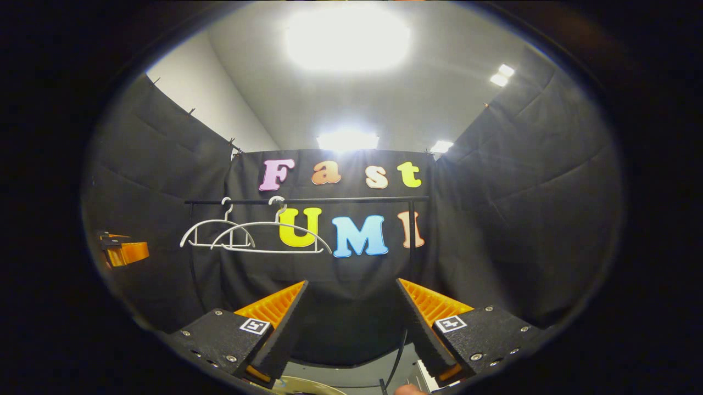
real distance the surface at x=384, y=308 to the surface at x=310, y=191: 1036 mm
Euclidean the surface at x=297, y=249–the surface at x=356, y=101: 2428 mm
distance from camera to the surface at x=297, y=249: 1052 mm
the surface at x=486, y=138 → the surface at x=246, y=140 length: 2990 mm
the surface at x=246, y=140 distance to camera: 2299 mm
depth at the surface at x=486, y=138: 653 mm
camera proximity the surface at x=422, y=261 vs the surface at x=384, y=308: The surface at x=384, y=308
